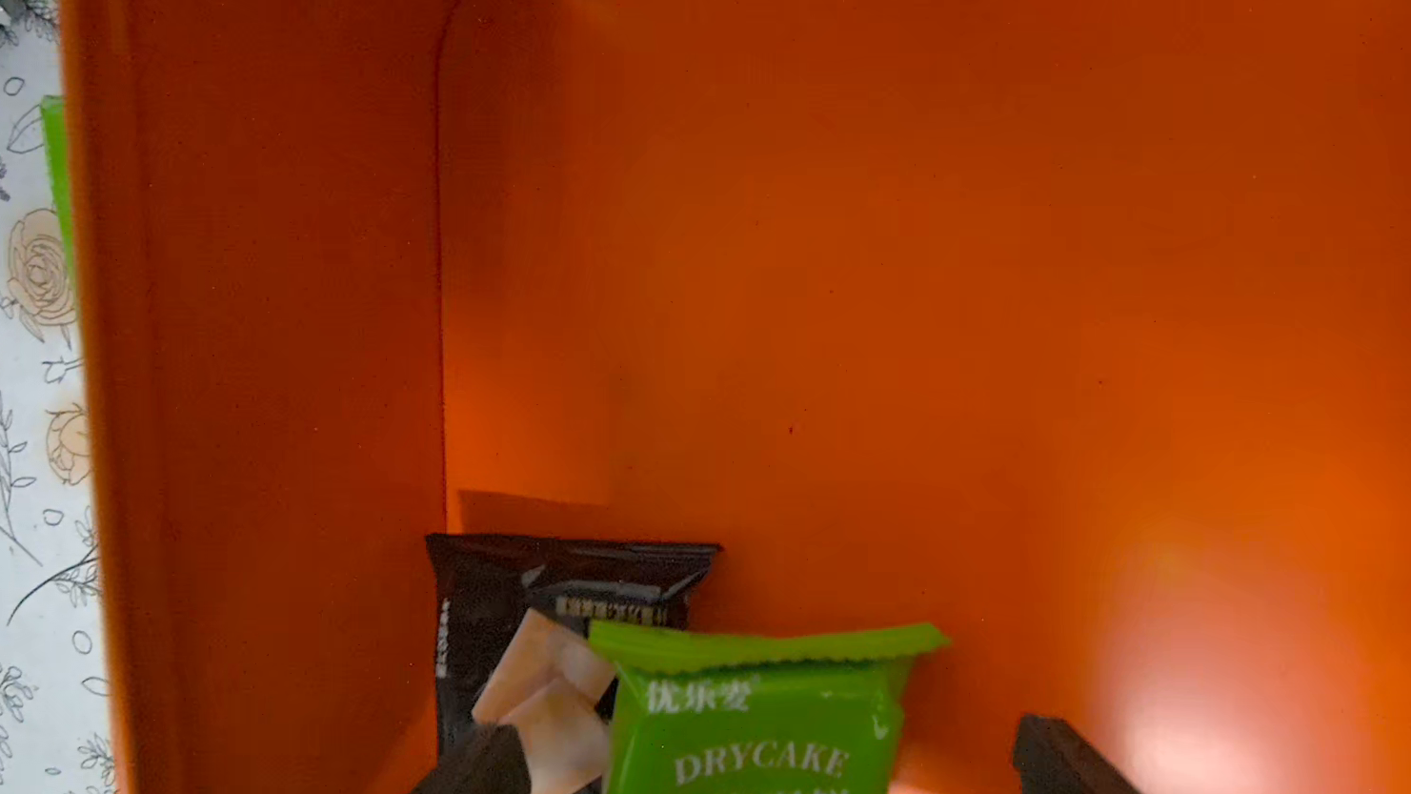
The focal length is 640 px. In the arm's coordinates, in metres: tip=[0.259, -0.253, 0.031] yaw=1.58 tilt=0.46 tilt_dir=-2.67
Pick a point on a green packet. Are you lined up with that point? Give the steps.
Green packet: at (753, 780)
Spot straight below the gripper: (756, 748)
Error right in the picture ≈ 0.000 m
Error up in the picture ≈ -0.003 m
Picture right, in the arm's axes = (cos(yaw), sin(yaw)) = (cos(1.58), sin(1.58)) = (-0.009, 1.000)
Picture up, in the arm's axes = (-sin(yaw), cos(yaw)) = (-1.000, -0.009)
Move = error right · picture right + error up · picture up = 0.000 · (-0.009, 1.000) + (-0.003) · (-1.000, -0.009) = (0.003, 0.000) m
Target = tip + move = (0.259, -0.253) + (0.003, 0.000) = (0.262, -0.253) m
Distance to move = √(0.003² + 0.000²) = 0.003 m
Lined up (within 0.02 m)? 0.003 < 0.02, so yes
